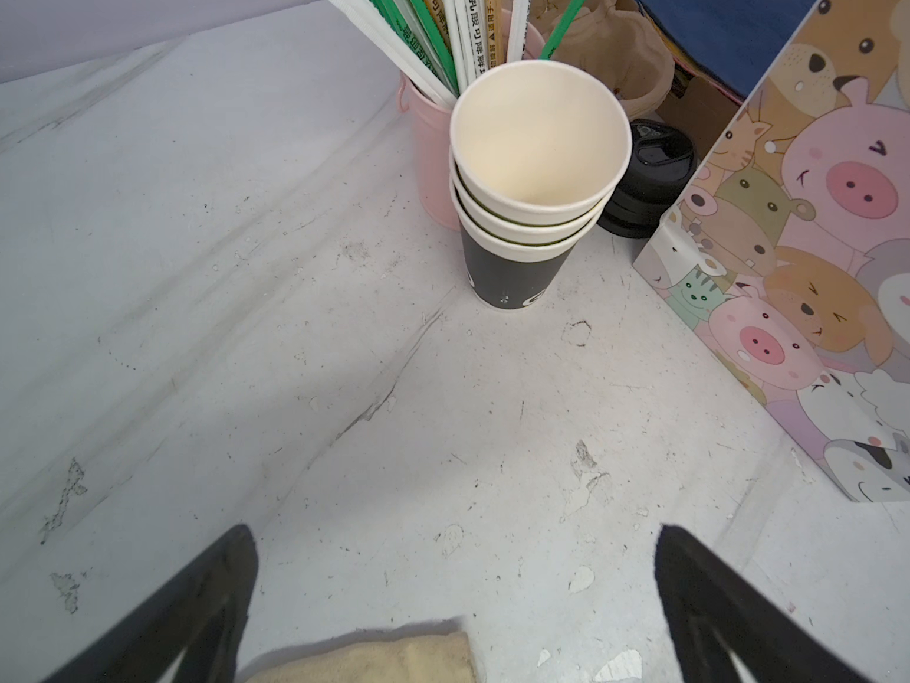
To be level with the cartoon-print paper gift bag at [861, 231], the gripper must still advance 11.8 cm.
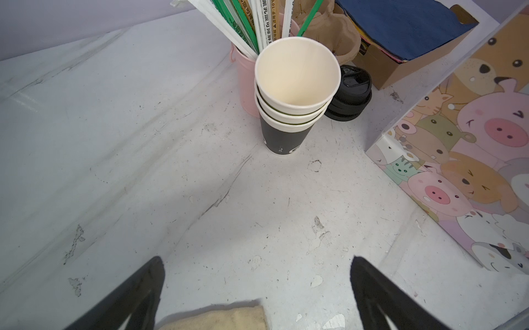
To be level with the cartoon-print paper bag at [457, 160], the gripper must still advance 12.0 cm.
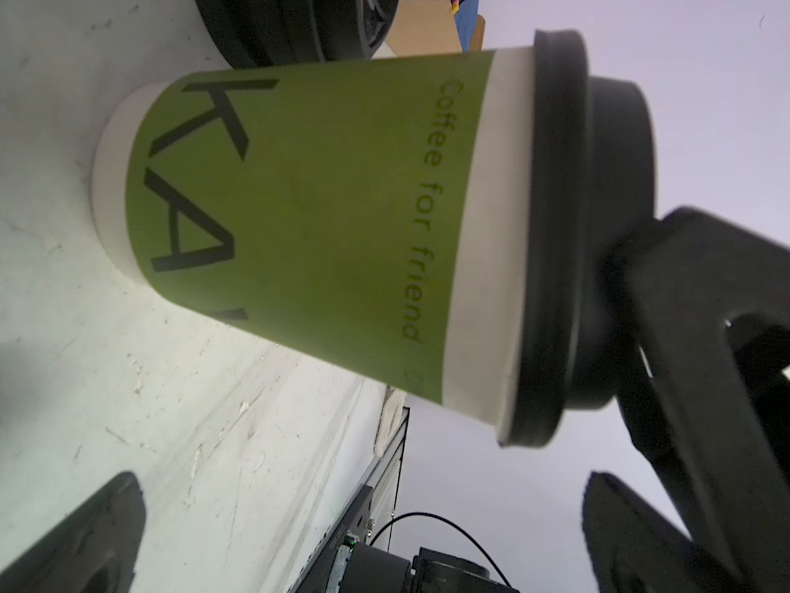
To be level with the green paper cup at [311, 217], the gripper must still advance 1.8 cm.
